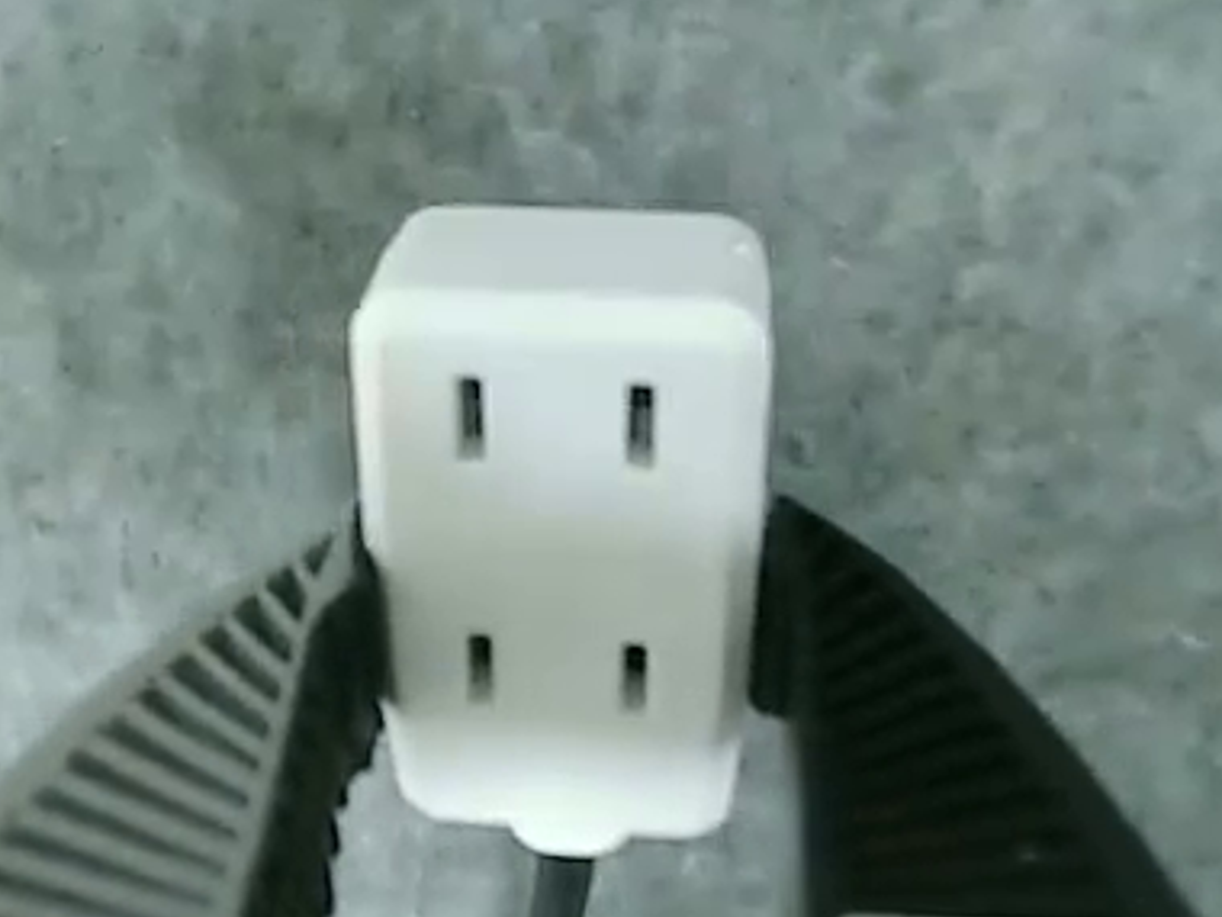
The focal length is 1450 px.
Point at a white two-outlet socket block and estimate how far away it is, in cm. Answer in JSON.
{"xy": [564, 407], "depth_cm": 10.8}
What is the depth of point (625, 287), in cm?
10.7
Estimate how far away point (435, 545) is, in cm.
11.4
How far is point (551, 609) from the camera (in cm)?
11.5
